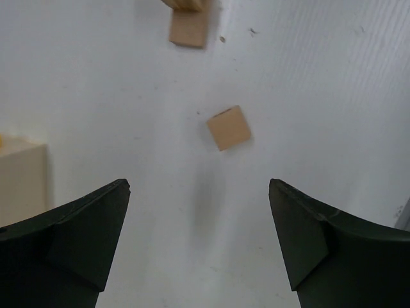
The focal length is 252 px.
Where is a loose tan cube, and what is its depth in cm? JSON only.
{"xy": [229, 128], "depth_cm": 23.7}
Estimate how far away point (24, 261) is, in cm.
6.6
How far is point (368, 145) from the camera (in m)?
0.233
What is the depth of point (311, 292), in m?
0.090
